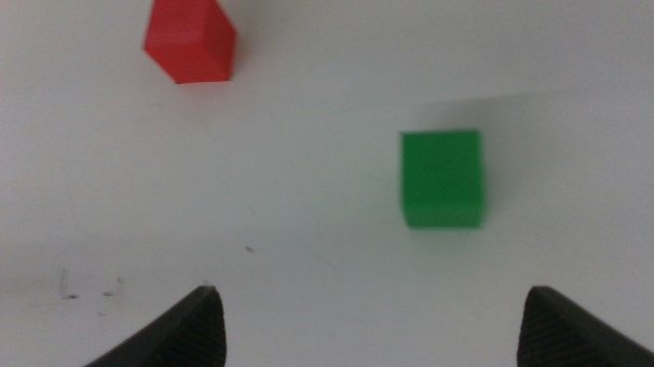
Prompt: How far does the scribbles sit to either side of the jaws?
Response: left 0.204 meters

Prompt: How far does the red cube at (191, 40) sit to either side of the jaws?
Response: left 0.123 meters

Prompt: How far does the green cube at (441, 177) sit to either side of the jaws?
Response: right 0.051 meters

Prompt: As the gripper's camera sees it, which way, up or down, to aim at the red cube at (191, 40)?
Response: up

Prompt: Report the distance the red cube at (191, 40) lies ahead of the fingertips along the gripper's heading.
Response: 0.282 meters

